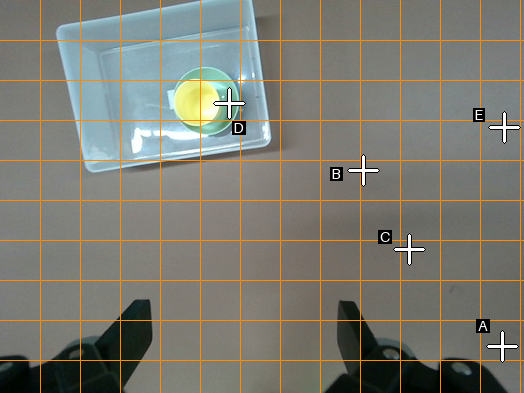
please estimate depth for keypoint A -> Around 66.8 cm.
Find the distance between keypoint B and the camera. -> Around 62.3 cm.
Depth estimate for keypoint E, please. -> Around 60.4 cm.
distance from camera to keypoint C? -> Around 64.3 cm.
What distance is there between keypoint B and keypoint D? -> Around 28.8 cm.
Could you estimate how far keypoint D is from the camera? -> Around 56.1 cm.
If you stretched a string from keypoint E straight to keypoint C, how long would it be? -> Around 29.4 cm.
